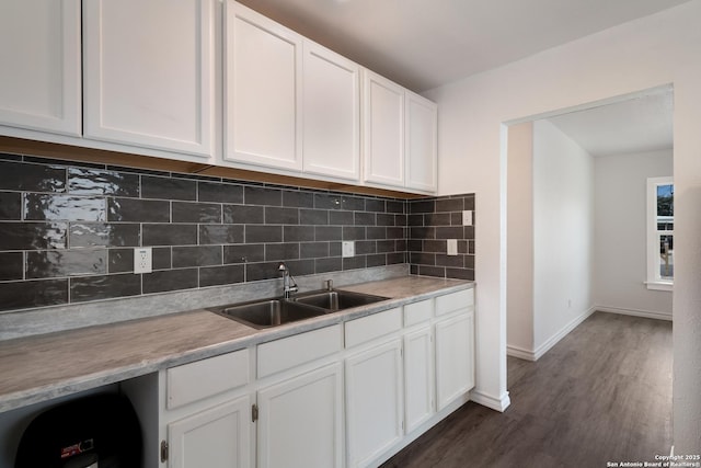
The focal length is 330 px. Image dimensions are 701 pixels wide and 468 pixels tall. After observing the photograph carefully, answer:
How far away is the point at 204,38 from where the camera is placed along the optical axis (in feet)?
4.63

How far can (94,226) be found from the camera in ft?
4.67

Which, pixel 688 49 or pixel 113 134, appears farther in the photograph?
pixel 688 49

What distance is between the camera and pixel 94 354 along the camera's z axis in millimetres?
1082

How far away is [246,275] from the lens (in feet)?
6.25

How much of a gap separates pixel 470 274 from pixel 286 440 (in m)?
1.78

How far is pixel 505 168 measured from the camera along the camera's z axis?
2492 millimetres

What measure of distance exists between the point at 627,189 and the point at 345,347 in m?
5.88

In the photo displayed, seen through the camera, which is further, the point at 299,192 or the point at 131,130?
the point at 299,192

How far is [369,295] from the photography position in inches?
80.9

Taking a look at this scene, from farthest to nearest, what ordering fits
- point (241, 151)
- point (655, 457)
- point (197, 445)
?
point (655, 457), point (241, 151), point (197, 445)

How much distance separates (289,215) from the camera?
2.12 metres

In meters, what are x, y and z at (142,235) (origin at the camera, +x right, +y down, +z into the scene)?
(-0.97, 0.01, 1.55)

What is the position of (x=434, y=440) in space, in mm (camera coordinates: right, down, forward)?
(532, 1308, 2111)

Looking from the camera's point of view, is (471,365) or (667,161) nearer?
(471,365)

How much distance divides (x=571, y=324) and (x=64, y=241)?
5.33 m

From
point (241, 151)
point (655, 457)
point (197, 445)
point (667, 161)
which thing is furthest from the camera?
point (667, 161)

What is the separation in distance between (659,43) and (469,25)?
1018mm

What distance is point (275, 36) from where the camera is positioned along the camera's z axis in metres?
1.65

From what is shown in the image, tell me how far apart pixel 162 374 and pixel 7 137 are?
92 cm

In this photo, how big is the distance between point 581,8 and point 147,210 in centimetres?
246

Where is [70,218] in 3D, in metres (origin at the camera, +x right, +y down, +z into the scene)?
(-1.16, -0.06, 1.37)

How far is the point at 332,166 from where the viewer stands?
1.94 metres
